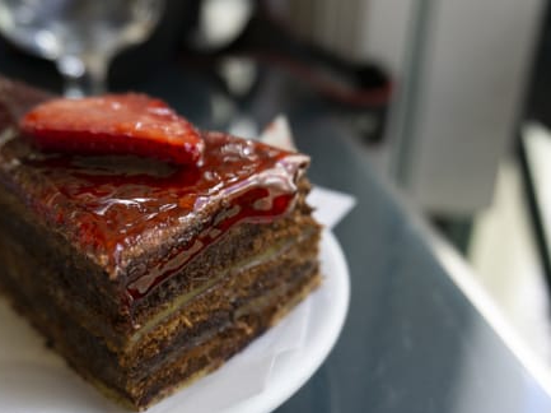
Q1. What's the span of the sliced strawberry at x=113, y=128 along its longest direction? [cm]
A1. 4.1 cm.

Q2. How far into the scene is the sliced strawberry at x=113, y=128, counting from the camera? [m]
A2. 0.258 m.

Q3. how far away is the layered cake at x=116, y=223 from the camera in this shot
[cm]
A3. 23.9 cm.

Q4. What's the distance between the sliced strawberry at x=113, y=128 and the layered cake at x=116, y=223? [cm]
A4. 2.9 cm.

